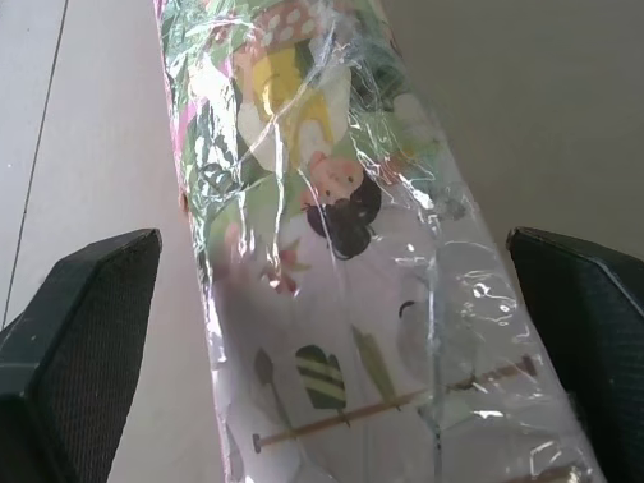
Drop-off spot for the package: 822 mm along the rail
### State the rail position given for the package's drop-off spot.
822 mm

### Distance of the point at (343,54) from the lens? (Unit: cm) Just the number.
8.9

### what depth is the wrapper at (329,248) at
(Unit: cm) Just the number.
8.0

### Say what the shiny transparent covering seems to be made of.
Clear plastic film

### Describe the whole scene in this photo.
A long, flat package with colourful cartoon prints lies on a plain greyish surface, covered in shiny clear wrapping. Two dark gripper fingers come in from the left and right edges, on either side of it. A thin dark line runs across the surface at the left.

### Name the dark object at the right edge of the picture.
A gripper finger

### distance from camera to the point at (602,344)? (Unit: cm) Just the number.
7.4

